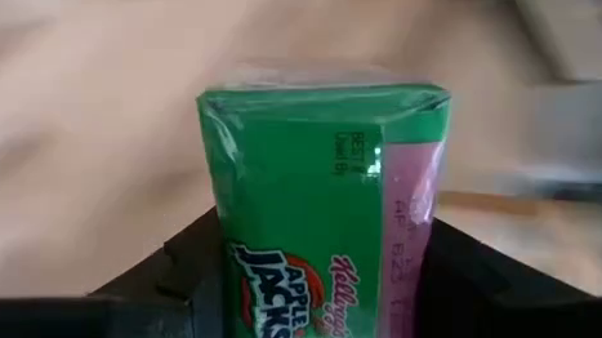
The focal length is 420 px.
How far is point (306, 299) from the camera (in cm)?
7.5
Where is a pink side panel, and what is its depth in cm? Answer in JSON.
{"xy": [417, 259], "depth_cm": 7.5}
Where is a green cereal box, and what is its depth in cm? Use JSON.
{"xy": [321, 226], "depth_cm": 7.3}
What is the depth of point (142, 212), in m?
0.335
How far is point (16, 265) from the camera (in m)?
0.290
